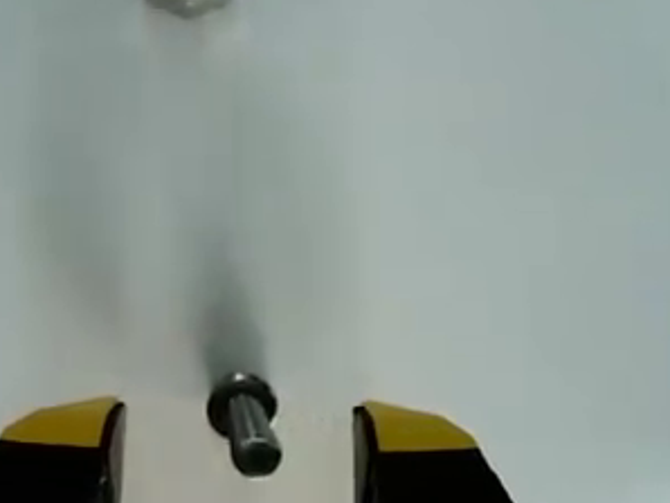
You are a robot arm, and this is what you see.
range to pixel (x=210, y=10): 15.3 centimeters
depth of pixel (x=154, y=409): 13.2 centimeters
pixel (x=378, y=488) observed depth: 8.0 centimeters
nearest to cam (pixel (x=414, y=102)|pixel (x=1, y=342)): Pixel (x=1, y=342)
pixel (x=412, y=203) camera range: 16.2 centimeters
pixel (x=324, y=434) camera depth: 14.3 centimeters
